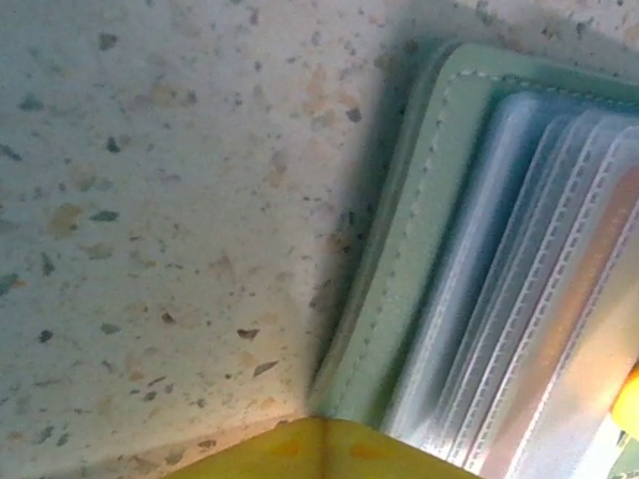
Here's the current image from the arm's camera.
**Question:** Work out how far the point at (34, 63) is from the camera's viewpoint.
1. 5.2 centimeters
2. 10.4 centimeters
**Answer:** 1.

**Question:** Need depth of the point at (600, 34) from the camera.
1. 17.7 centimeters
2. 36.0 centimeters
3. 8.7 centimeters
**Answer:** 3.

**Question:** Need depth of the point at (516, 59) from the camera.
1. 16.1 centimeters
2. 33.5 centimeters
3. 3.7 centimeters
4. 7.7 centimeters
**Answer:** 4.

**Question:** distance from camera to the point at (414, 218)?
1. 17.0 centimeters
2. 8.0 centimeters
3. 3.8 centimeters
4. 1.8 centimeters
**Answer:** 2.

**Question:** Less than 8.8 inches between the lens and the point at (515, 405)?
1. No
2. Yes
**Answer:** 2.

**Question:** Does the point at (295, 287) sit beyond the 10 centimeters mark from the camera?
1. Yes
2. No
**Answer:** 2.

